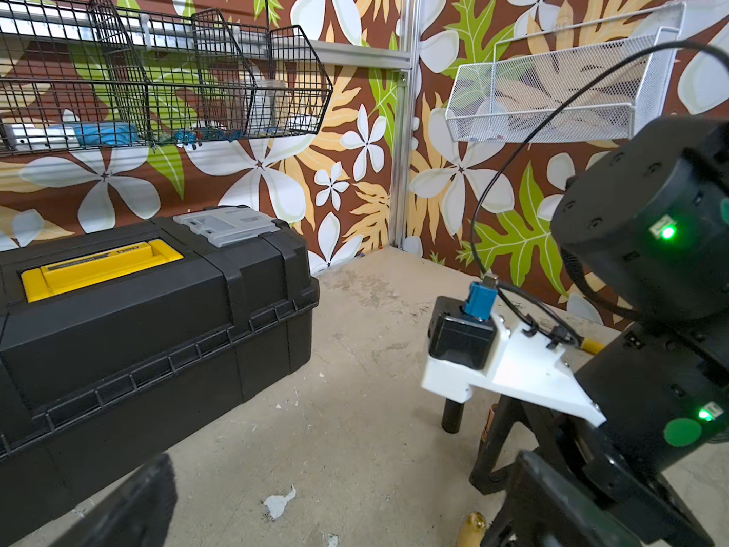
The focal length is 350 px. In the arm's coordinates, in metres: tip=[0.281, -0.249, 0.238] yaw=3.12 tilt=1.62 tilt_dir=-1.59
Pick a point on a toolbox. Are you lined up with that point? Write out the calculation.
Toolbox: at (47, 359)
Going straight down, the gripper lands: below the picture
Gap right in the picture ≈ -0.225 m
Gap up in the picture ≈ 0.146 m
Picture right, in the arm's axes = (cos(yaw), sin(yaw)) = (cos(3.12), sin(3.12)) = (-1.000, 0.022)
Picture up, in the arm's axes = (-sin(yaw), cos(yaw)) = (-0.022, -1.000)
Move = gap right * picture right + gap up * picture up = -0.225 * (-1.000, 0.022) + 0.146 * (-0.022, -1.000) = (0.222, -0.151) m
New position = tip + move = (0.281, -0.249) + (0.222, -0.151) = (0.503, -0.400) m
Length of the move = sqrt(0.222^2 + (-0.151)^2) = 0.268 m
Lined up (within 0.02 m)? 0.268 >= 0.02, so no
